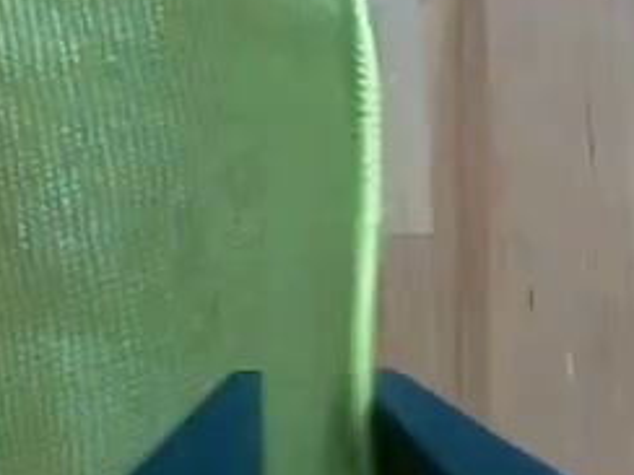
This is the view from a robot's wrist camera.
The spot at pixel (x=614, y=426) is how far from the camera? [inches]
7 inches
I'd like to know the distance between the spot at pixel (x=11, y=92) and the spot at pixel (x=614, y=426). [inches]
5 inches
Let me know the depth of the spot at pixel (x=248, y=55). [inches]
6 inches
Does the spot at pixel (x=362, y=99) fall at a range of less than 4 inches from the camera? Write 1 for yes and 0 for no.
0
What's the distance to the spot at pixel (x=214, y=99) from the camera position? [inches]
6 inches
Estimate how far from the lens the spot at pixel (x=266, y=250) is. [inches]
6 inches
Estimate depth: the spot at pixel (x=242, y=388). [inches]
4 inches
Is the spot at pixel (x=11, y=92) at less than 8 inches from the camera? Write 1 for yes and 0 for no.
1
